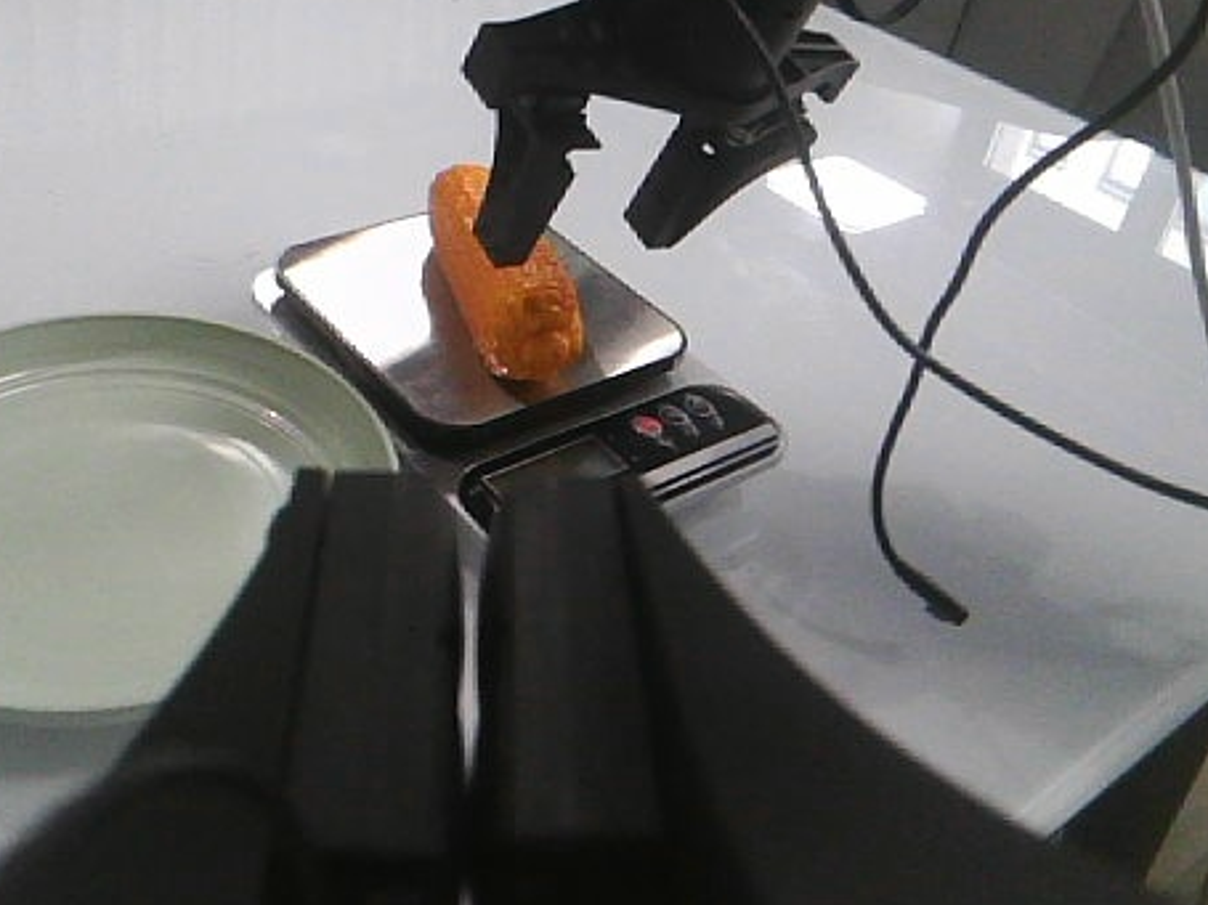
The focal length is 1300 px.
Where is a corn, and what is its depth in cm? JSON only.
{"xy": [521, 314], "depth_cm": 48.3}
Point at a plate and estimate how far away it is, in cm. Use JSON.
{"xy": [27, 526], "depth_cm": 44.7}
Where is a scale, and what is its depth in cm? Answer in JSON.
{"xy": [635, 407], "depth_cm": 52.1}
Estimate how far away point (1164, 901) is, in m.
0.063
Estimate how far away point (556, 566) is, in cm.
9.9
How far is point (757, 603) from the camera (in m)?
0.470
